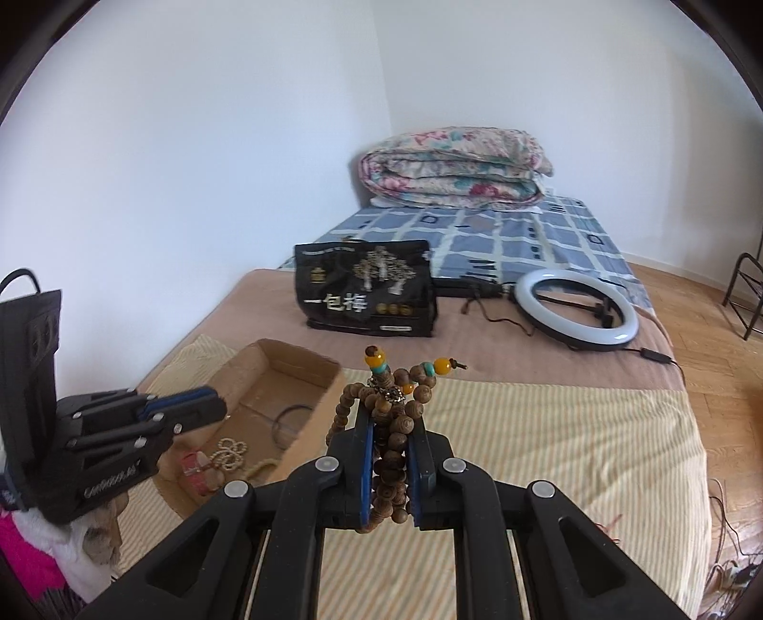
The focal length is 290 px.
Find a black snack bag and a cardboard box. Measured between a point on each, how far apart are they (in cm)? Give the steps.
Black snack bag: at (356, 287), depth ≈ 46.7 cm
Cardboard box: at (268, 377), depth ≈ 42.3 cm
Offset in the image plane ≈ 19.4 cm
Depth offset = 46.7 - 42.3 = 4.4 cm
Total distance = sqrt(offset in the image plane^2 + depth offset^2) = sqrt(19.4^2 + 4.4^2) = 19.9 cm
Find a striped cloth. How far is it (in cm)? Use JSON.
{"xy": [600, 438], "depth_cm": 26.5}
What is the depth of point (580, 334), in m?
0.369
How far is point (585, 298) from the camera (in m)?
0.479
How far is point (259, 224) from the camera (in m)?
0.726
